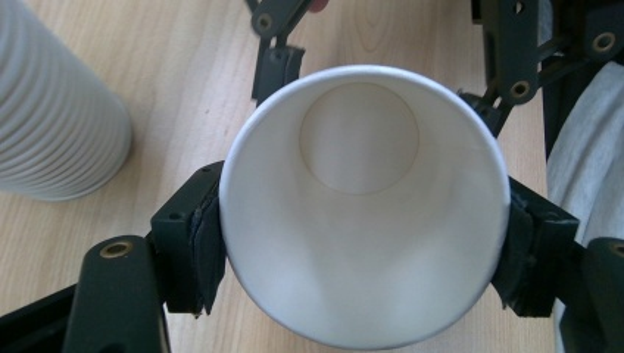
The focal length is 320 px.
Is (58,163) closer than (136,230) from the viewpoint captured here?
Yes

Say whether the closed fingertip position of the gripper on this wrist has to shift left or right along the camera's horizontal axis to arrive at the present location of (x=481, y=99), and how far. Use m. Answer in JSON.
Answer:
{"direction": "right", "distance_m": 0.046}

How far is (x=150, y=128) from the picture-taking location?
188mm

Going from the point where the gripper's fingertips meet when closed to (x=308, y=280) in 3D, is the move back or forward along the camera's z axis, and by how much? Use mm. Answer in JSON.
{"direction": "back", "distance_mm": 23}

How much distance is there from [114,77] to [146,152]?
0.054 m

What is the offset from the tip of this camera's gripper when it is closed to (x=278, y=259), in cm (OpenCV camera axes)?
(-1.9, 1.6, -2.5)

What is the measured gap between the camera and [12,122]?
0.112 m

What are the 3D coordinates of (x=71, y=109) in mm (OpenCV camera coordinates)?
(-101, -28, 134)

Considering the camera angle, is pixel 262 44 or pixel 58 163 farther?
pixel 58 163

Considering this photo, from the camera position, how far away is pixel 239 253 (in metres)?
0.079

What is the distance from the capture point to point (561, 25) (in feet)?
0.311

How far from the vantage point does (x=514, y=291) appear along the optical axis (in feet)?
0.228

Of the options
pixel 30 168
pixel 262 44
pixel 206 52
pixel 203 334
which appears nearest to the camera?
pixel 262 44

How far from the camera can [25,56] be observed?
108mm

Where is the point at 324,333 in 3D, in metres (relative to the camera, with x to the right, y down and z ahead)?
(0.003, 0.040, 0.082)

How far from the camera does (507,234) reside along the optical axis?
73 millimetres

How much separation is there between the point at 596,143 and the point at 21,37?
0.949 feet

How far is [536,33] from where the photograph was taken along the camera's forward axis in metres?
0.091

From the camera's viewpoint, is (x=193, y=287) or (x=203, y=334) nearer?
(x=193, y=287)

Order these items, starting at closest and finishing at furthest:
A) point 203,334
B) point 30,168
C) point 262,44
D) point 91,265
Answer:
point 91,265
point 262,44
point 30,168
point 203,334

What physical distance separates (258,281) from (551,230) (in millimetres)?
66

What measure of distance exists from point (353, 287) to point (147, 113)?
0.538 feet

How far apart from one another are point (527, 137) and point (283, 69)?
7.28 inches

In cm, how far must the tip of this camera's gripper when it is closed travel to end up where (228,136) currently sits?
10.4

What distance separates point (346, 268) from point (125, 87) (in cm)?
17.8

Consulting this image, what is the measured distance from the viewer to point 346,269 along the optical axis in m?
0.095

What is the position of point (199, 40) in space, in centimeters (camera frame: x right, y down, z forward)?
(-7.3, -8.8, 20.6)
